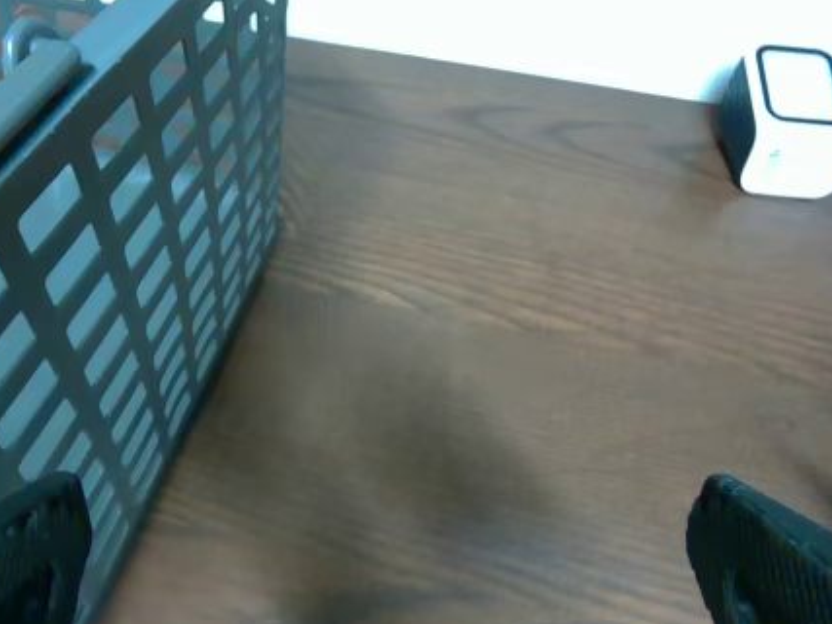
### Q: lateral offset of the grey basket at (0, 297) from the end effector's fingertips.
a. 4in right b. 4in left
b.

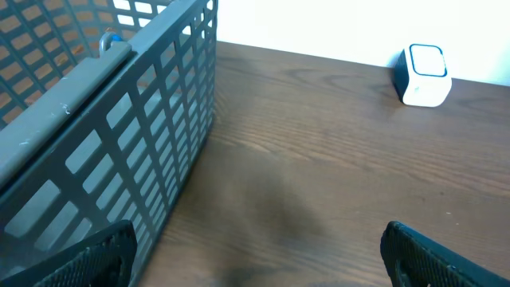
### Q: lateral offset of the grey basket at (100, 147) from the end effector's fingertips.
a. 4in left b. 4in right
a.

